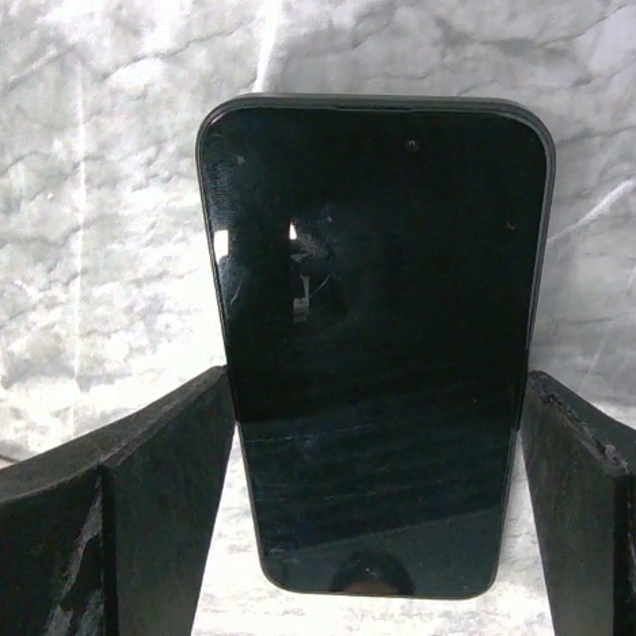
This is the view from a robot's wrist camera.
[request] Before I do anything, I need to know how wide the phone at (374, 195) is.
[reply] Probably around 7.0 cm.
